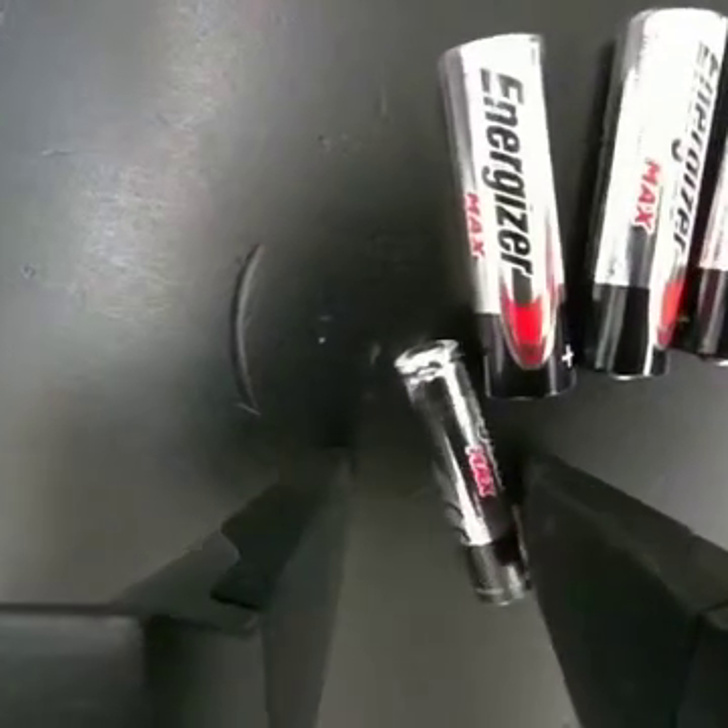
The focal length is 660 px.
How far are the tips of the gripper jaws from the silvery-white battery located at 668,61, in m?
0.07 m
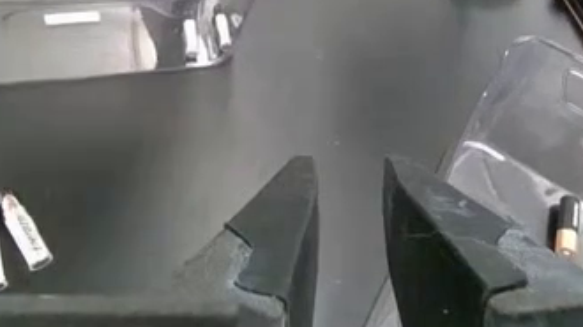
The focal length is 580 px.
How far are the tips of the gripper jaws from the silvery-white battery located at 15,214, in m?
0.28 m
